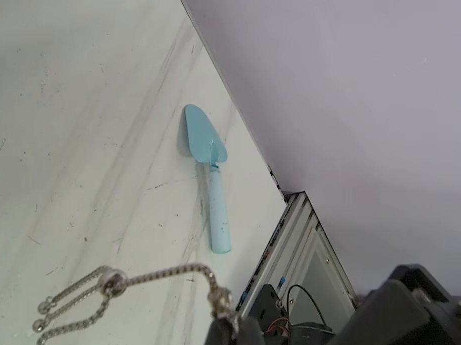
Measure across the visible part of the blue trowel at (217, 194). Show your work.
Actual span ≈ 19.4 cm
Edges: (199, 108), (230, 249)
Apparent span = √((230 - 199)² + (249 - 108)²) = 144 px
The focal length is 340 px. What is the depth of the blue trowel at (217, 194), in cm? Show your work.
Depth = focal length · actual span / apparent span = 340 · 19.4 / 144 = 45.8 cm
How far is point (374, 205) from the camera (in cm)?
63.4
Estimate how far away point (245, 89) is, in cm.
63.0
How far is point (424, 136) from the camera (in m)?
0.533
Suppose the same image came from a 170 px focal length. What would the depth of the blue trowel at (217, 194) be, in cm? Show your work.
Depth = focal length · actual span / apparent span = 170 · 19.4 / 144 = 22.9 cm
